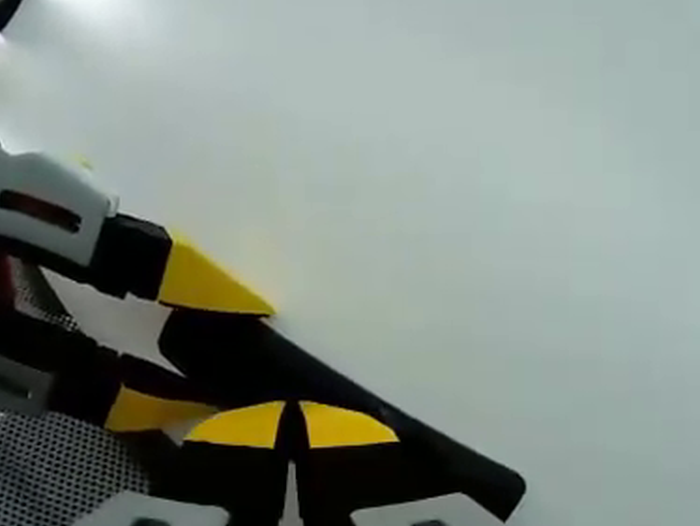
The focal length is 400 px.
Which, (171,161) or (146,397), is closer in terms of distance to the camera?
(146,397)

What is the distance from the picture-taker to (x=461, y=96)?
150mm

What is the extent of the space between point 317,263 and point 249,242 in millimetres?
32

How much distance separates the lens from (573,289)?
5.11 inches

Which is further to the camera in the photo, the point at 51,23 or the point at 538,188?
the point at 51,23

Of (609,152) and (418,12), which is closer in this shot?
(609,152)

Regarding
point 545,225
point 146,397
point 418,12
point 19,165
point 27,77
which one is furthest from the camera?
point 27,77

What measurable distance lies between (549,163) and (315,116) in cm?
10.2

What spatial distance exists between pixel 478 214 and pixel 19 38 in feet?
1.699

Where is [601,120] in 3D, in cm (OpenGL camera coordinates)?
(10.8, 5.5, -13.3)

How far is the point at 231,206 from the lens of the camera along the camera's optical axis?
170mm

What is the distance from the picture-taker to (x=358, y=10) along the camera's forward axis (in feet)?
0.553

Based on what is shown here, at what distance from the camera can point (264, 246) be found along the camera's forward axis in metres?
0.163

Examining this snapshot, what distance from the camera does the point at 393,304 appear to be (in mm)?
146

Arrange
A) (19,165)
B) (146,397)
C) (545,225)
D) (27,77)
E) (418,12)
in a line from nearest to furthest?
(19,165), (146,397), (545,225), (418,12), (27,77)

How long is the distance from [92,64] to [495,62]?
10.68 inches

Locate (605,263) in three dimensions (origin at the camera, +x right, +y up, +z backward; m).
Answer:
(0.097, -0.002, -0.128)

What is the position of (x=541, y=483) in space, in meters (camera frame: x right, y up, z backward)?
(0.075, -0.084, -0.121)

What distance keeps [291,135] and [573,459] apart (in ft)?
0.588

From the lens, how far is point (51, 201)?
3.40 inches

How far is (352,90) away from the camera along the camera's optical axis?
0.163 metres

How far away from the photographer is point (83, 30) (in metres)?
0.237

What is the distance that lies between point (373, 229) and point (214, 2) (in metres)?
0.178
